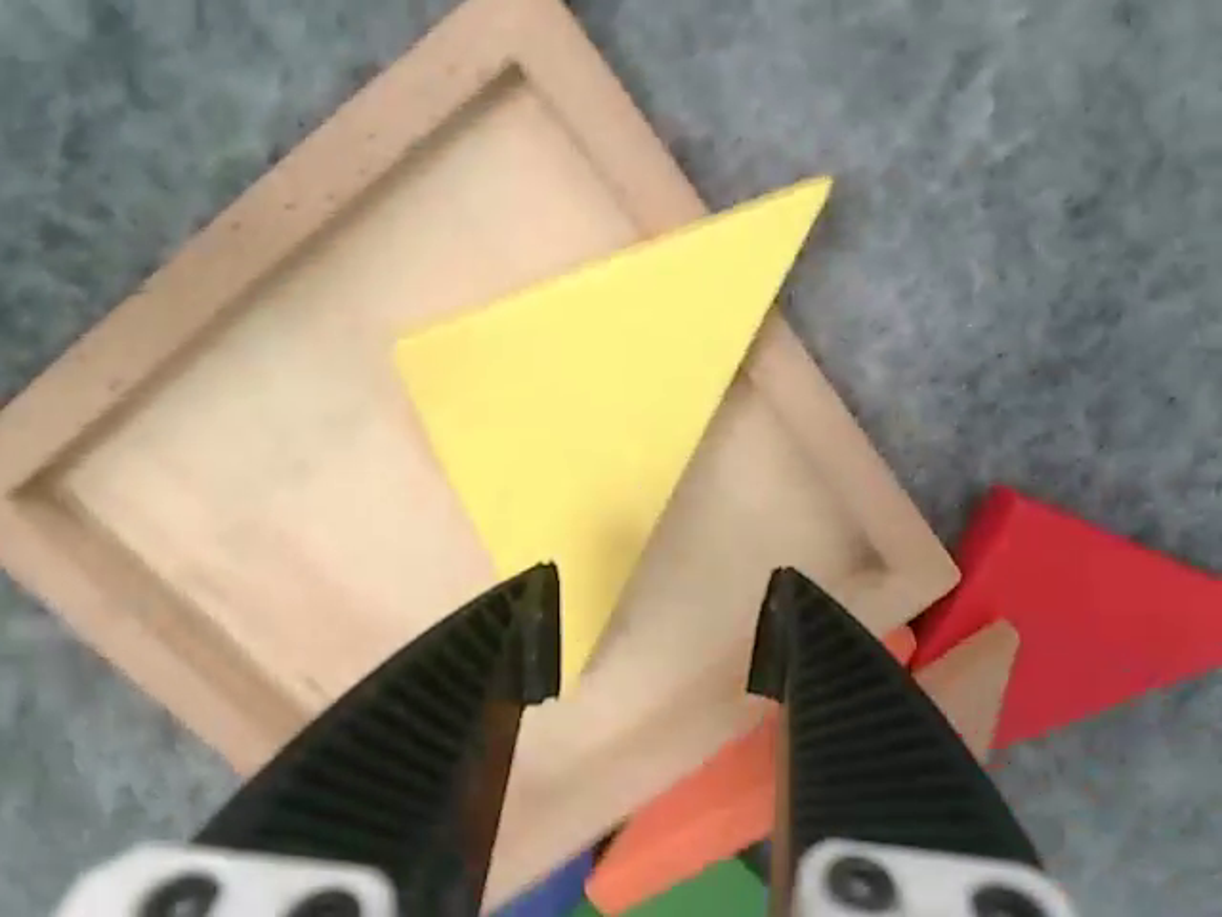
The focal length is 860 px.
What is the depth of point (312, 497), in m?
0.147
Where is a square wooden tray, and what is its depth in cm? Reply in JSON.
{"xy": [230, 285], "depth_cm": 13.3}
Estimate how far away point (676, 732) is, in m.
0.161
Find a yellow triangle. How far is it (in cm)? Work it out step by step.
Pixel: (594, 383)
Edges: (461, 314), (701, 439)
Size in the image = √((701 - 461)² + (439 - 314)²) = 271 px
Actual size ≈ 4.2 cm
Distance = focal length × actual size / size in the image = 860 × 4.2 / 271 = 13.3 cm
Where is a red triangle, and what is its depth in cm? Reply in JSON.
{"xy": [1089, 602], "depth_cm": 15.7}
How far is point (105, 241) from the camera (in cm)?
13.5
